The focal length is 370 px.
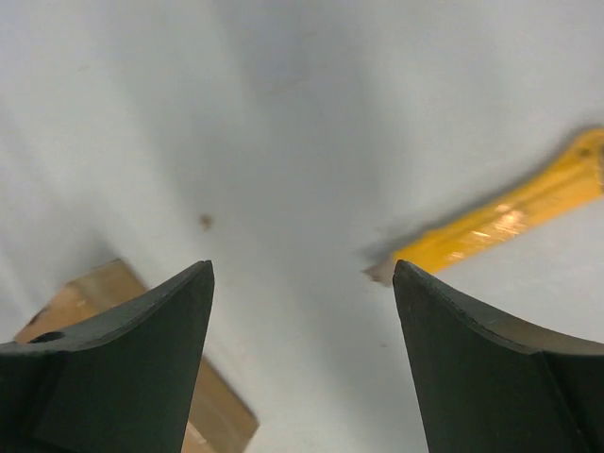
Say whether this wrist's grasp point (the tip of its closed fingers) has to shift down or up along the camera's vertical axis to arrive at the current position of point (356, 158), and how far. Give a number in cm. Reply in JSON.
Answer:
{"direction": "up", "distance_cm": 6.0}

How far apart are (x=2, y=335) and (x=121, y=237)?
20.3 centimetres

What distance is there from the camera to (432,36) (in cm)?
19.8

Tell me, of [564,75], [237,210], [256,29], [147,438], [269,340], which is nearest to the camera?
[147,438]

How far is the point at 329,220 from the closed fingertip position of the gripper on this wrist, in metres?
0.097

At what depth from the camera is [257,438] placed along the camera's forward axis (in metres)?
0.314

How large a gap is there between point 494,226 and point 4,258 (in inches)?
16.01

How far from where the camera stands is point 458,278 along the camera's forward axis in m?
0.230

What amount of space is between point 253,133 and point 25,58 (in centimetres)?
18.8

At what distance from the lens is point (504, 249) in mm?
218

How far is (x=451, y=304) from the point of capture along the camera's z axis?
0.097 m

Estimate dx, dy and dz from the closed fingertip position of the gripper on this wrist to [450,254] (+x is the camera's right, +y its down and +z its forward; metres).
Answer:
(0.086, -0.002, 0.066)

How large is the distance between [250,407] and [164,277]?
0.129 metres

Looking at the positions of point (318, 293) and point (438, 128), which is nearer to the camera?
point (438, 128)

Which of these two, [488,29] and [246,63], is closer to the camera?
[488,29]

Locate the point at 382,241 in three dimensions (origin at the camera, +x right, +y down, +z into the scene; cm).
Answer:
(4.9, 0.8, 23.7)

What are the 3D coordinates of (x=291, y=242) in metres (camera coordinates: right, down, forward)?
(-0.010, 0.009, 0.254)

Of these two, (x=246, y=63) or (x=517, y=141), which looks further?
(x=246, y=63)

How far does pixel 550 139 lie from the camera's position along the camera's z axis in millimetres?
196

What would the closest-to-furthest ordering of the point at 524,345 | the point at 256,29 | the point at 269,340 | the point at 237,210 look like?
the point at 524,345
the point at 256,29
the point at 237,210
the point at 269,340

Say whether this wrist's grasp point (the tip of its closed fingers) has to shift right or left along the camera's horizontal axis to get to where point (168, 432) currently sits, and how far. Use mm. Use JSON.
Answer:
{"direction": "left", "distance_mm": 37}

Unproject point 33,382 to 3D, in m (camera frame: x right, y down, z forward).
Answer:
(-0.040, 0.022, 0.053)

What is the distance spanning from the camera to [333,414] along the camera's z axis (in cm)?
28.5

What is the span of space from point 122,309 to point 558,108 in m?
0.221

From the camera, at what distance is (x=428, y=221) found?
22.5 cm

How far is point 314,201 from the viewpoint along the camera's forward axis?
0.241 m

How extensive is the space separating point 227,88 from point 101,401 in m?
0.207
